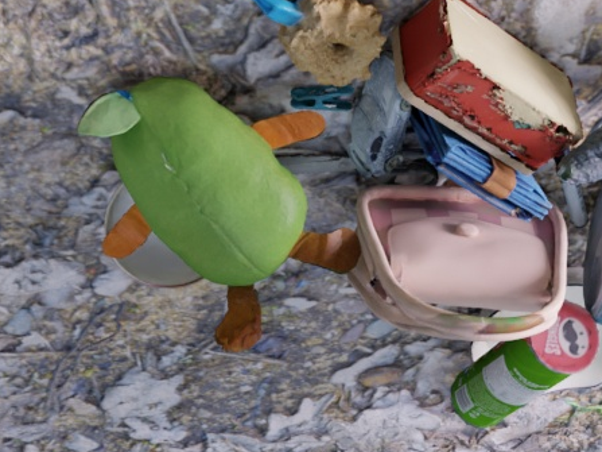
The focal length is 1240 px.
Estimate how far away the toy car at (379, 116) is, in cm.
106.5
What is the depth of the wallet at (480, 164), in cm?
109.0
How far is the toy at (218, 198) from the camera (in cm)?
104.2
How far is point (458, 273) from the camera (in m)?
1.022
